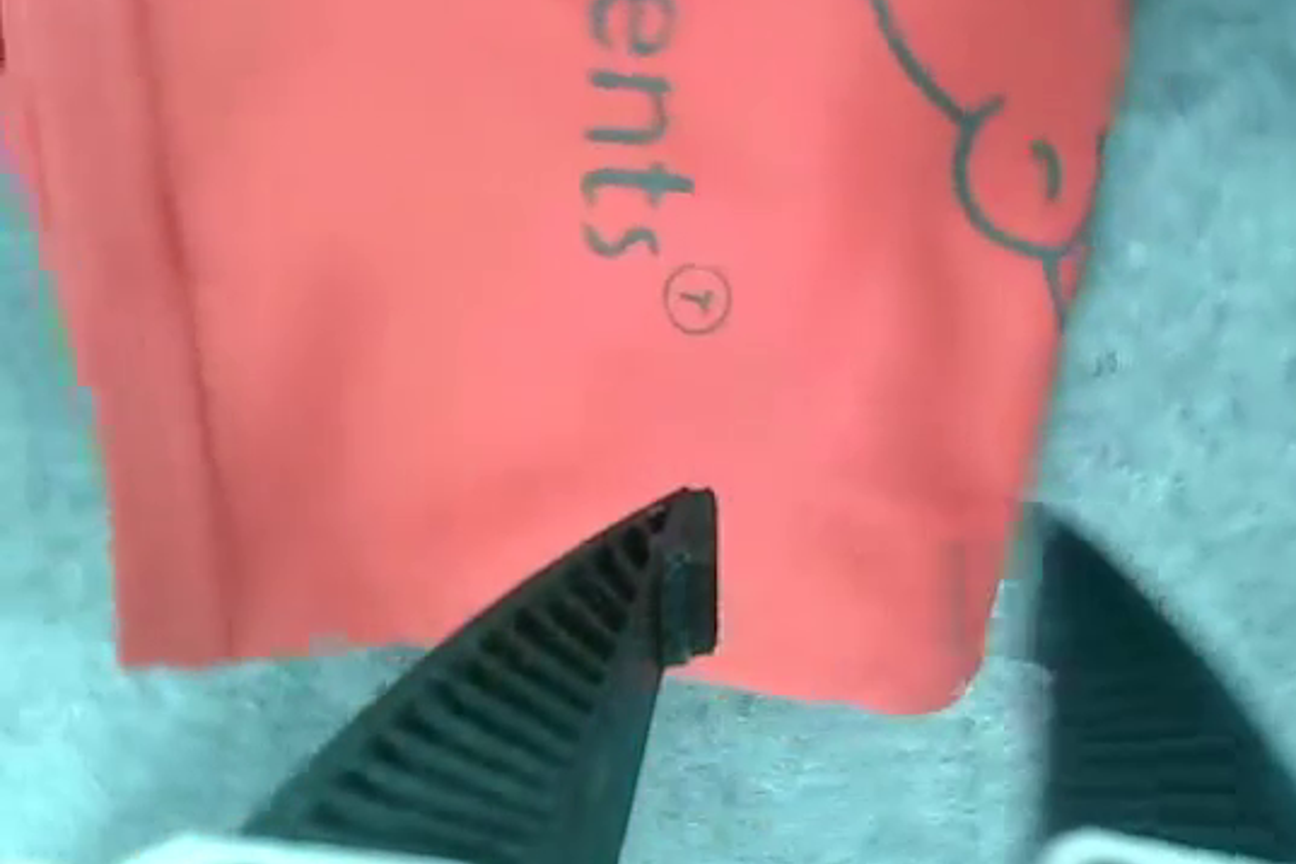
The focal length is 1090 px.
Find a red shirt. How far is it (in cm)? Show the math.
Position in the image: (529, 206)
Edge pixels: (20, 188), (1082, 256)
Apparent size = √((1082 − 20)² + (256 − 188)²) = 1064 px
Actual size ≈ 18.7 cm
Depth = focal length × actual size ÷ apparent size = 1090 × 18.7 ÷ 1064 = 19.2 cm
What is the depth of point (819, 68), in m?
0.17
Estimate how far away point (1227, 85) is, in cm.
17.9
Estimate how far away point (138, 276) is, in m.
0.20
